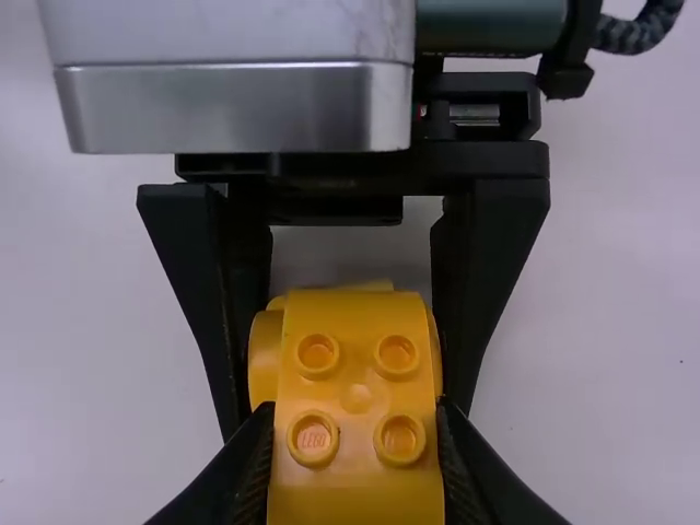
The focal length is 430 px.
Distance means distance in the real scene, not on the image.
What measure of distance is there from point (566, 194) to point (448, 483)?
0.144 metres

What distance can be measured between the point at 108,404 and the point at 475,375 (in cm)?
11.8

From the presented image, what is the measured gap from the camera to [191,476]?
12.9 centimetres

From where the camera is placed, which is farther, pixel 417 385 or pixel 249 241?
pixel 249 241

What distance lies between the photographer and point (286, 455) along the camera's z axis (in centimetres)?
8.0

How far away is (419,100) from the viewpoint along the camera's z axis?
101 millimetres

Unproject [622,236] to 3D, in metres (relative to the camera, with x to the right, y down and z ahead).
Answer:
(0.108, -0.012, 0.169)

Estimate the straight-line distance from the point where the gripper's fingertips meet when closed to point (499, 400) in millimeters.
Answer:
64

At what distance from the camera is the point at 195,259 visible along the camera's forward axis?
10.4 cm

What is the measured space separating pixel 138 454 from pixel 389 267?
0.105m

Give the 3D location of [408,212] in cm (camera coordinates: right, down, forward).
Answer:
(2.4, -2.3, 17.9)

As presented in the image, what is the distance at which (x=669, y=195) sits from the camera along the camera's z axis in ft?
0.587

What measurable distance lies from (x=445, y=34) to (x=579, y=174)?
14.5cm

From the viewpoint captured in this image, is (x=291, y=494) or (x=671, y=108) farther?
(x=671, y=108)

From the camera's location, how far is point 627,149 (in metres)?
0.194

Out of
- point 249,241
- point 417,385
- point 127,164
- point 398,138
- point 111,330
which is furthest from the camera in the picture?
point 127,164

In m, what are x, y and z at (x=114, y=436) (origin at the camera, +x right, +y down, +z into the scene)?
(-0.075, 0.054, 0.135)

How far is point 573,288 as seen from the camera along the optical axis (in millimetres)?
158

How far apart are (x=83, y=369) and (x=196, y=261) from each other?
0.080m

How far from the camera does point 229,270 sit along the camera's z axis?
0.352 ft

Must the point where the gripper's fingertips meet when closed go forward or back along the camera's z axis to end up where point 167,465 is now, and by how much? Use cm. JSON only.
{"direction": "forward", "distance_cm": 3.6}

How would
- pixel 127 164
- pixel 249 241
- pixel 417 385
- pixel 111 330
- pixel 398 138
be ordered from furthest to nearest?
1. pixel 127 164
2. pixel 111 330
3. pixel 249 241
4. pixel 417 385
5. pixel 398 138

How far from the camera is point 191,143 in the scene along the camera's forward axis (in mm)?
61

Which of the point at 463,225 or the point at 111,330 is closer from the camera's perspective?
the point at 463,225

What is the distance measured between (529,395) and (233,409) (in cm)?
9.2

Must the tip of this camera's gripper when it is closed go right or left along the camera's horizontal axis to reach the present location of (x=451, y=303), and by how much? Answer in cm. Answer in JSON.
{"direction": "right", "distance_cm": 2.5}

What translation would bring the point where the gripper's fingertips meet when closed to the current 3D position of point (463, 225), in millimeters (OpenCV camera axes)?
(26, -45, 8)
